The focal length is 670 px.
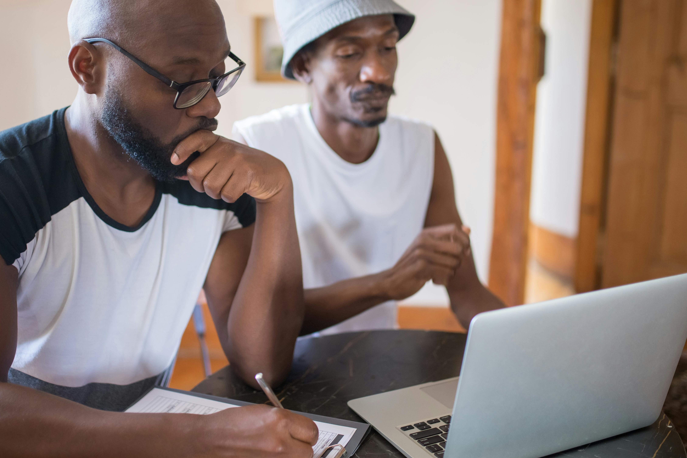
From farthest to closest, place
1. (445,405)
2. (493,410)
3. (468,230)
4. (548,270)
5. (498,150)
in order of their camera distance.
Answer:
(548,270), (498,150), (468,230), (445,405), (493,410)

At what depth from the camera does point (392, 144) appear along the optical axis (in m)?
1.76

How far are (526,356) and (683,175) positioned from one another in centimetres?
303

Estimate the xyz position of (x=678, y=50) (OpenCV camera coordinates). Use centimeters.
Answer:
(159, -85, 328)

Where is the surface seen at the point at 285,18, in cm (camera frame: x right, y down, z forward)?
(-15, -54, 170)

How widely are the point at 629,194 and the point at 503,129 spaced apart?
87 cm

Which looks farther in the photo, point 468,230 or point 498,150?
point 498,150

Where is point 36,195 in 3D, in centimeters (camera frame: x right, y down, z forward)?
(-48, -5, 103)

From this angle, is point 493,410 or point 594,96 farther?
point 594,96

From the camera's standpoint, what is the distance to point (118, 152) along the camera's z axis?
1.12 meters

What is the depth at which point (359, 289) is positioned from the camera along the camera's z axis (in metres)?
1.44

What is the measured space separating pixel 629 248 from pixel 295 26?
2.54 m

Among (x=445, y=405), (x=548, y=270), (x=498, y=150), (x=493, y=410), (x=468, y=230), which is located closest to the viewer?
(x=493, y=410)

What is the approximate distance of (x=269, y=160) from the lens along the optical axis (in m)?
1.17

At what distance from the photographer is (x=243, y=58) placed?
303 cm

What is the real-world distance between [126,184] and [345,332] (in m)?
0.56

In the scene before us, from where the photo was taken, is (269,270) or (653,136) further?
(653,136)

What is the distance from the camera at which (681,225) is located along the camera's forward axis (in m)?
3.43

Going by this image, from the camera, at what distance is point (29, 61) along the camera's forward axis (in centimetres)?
221

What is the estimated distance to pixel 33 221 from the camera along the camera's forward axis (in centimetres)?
101

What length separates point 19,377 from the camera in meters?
1.11

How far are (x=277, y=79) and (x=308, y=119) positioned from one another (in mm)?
1391

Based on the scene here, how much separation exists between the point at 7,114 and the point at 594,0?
2.80 meters
